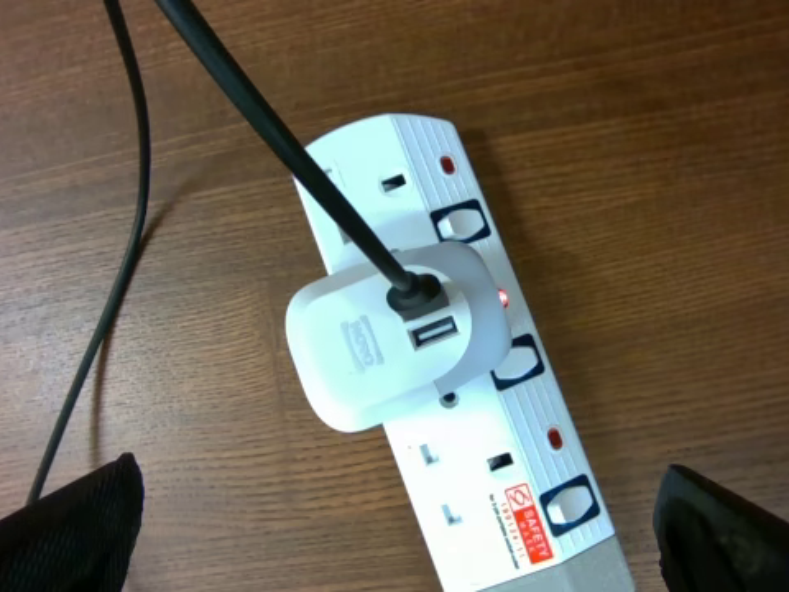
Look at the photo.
<question>Any white adapter in view? Reply YES or NO.</question>
<answer>YES</answer>
<question>Point to a white power strip.</question>
<answer>column 479, row 462</answer>
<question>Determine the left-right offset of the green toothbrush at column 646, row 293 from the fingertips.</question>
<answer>No green toothbrush in this image</answer>
